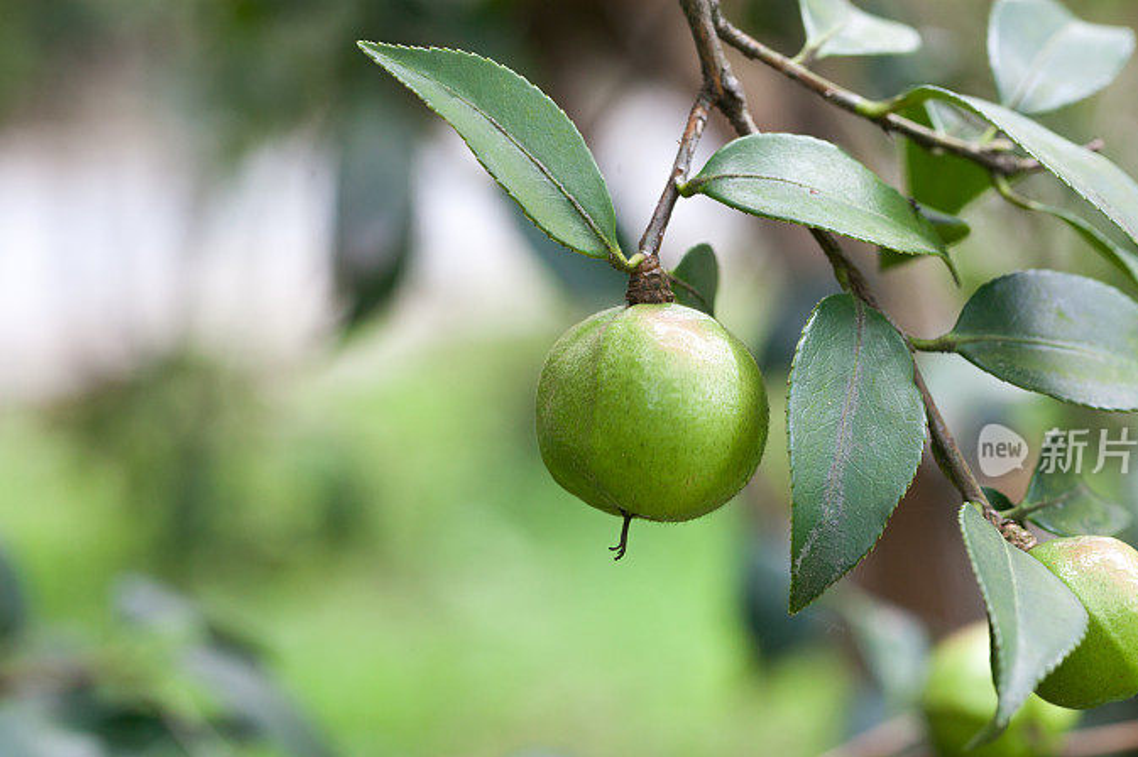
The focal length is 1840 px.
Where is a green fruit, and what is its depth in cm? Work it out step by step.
Pixel: (651, 413)
Edges: (538, 389), (765, 436)
Size in the image = √((765 - 538)² + (436 - 389)²) = 232 px
Actual size ≈ 3.3 cm
Depth = focal length × actual size / size in the image = 1840 × 3.3 / 232 = 26.2 cm
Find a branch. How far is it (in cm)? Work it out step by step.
Pixel: (873, 110)
Edges: (717, 32), (1035, 171)
Size in the image = √((1035 - 717)² + (171 - 32)²) = 347 px
Actual size ≈ 5.3 cm
Depth = focal length × actual size / size in the image = 1840 × 5.3 / 347 = 28.1 cm
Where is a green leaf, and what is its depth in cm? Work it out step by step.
Pixel: (848, 440)
Edges: (810, 602), (864, 304)
Size in the image = √((864 - 810)² + (602 - 304)²) = 303 px
Actual size ≈ 4.2 cm
Depth = focal length × actual size / size in the image = 1840 × 4.2 / 303 = 25.5 cm
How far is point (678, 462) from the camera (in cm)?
25.9
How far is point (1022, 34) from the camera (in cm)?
32.7
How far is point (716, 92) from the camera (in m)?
0.272
